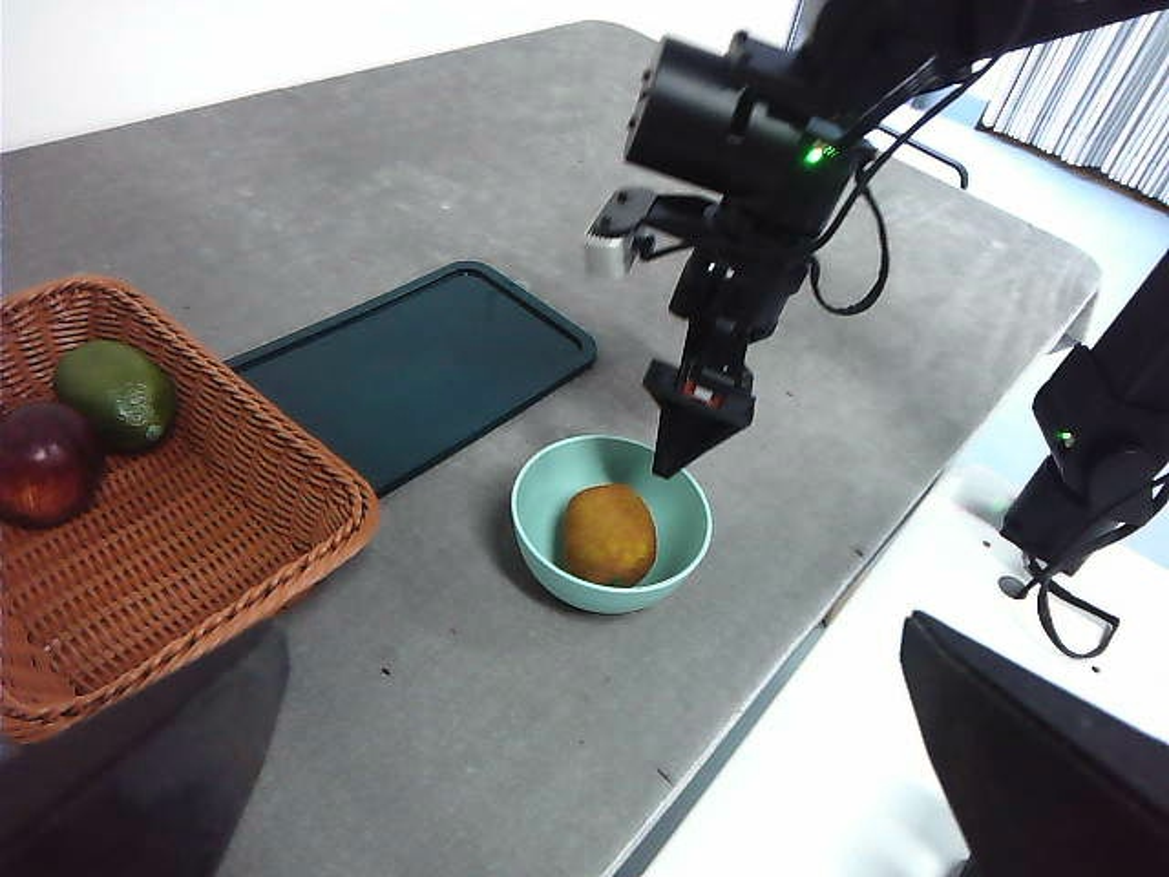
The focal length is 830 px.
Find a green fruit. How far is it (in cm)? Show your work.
Position in the image: (112, 393)
Edge pixels: (77, 348), (163, 437)
Span in the image = sqrt((163 - 77)^2 + (437 - 348)^2) = 124 px
Actual span ≈ 7.4 cm
Distance = focal length * actual span / span in the image = 830 * 7.4 / 124 = 49.5 cm
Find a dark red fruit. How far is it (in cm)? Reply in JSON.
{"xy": [42, 459], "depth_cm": 43.8}
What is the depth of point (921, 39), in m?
0.355
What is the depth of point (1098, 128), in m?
3.050
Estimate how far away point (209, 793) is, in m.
0.102
